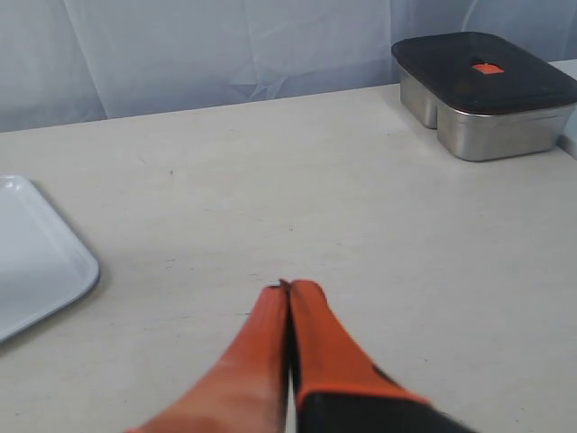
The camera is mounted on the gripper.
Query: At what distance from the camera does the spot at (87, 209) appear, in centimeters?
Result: 47.7 centimeters
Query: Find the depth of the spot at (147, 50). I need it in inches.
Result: 26.3 inches
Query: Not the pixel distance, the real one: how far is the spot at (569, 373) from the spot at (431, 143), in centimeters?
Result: 30.4 centimeters
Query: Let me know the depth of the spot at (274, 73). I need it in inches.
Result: 28.1 inches
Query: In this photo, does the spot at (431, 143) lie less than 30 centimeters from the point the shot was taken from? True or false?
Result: false
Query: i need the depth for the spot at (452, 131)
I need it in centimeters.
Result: 49.4 centimeters
